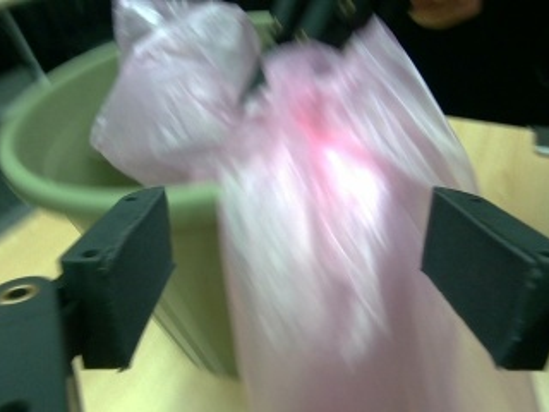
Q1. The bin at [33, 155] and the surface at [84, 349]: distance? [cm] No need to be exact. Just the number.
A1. 16

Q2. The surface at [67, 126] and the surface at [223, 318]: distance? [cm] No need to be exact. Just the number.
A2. 16

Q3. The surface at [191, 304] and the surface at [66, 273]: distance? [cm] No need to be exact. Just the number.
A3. 13

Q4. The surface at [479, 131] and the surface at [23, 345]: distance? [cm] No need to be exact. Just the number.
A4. 51

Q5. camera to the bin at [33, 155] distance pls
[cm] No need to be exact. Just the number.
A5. 20

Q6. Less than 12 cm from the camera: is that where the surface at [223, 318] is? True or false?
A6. false

